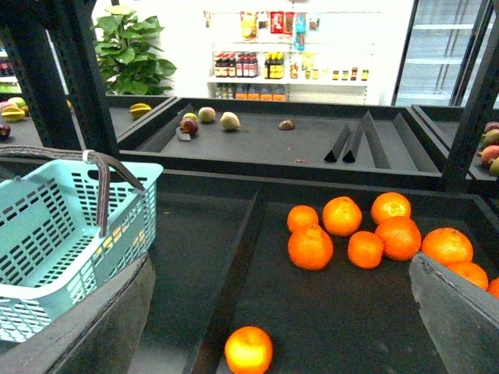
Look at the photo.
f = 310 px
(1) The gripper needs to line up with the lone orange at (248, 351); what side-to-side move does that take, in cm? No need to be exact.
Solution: 1 centimetre left
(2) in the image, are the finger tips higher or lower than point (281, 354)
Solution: higher
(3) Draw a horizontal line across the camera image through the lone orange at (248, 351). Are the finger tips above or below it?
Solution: above
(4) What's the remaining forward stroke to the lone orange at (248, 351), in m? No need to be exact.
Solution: 0.20 metres
